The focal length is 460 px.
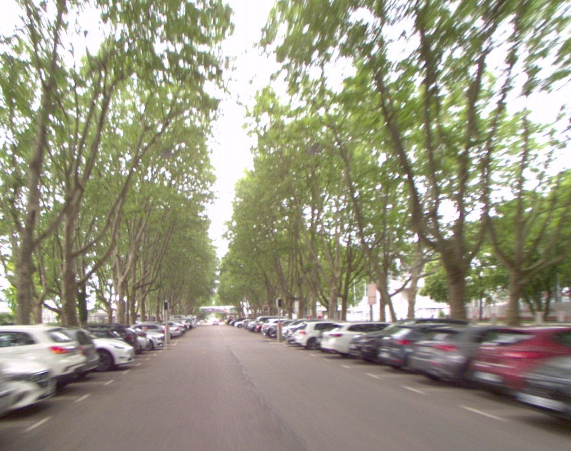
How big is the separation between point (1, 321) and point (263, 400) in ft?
101

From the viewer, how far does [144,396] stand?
370 inches

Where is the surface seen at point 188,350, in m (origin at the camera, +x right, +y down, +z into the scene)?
(-5.26, 6.60, 23.45)

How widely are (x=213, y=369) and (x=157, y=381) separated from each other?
2704 millimetres

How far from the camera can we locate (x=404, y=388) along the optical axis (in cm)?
1089

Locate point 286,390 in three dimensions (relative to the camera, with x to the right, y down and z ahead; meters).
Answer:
(0.03, 3.78, 10.25)

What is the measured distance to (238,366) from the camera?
49.9 feet

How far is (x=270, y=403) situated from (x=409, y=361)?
5622 millimetres

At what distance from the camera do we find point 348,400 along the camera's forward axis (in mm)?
9026

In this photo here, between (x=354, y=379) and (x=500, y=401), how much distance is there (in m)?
3.76

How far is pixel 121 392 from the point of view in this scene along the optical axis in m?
9.98

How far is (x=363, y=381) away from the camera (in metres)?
11.9

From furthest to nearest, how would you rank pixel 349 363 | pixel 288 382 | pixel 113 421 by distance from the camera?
1. pixel 349 363
2. pixel 288 382
3. pixel 113 421

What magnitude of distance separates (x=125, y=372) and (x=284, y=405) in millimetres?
8194

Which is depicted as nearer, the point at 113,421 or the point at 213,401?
the point at 113,421

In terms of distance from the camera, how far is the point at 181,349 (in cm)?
2453

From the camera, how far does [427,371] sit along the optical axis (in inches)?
414

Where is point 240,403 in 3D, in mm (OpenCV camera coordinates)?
(-872, 3439, 8460)

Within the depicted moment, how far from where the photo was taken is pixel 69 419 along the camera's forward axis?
23.4 feet

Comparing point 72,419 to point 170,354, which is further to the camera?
point 170,354

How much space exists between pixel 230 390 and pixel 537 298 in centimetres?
5716

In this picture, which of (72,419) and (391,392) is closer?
(72,419)

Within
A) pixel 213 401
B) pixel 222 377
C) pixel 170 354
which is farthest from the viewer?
pixel 170 354
